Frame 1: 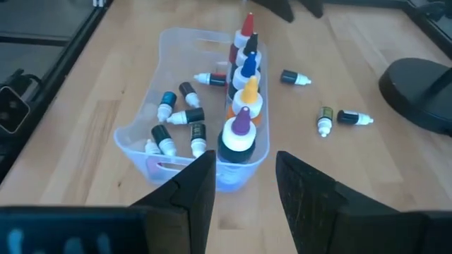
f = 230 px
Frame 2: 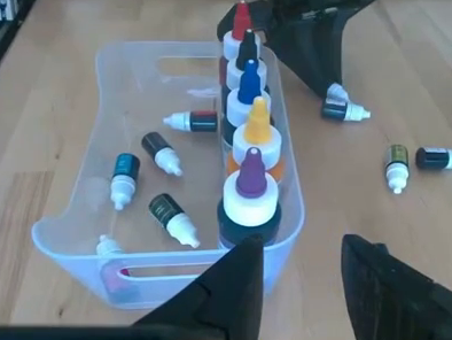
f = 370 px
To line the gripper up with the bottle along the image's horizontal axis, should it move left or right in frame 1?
Right.
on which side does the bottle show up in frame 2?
Left.
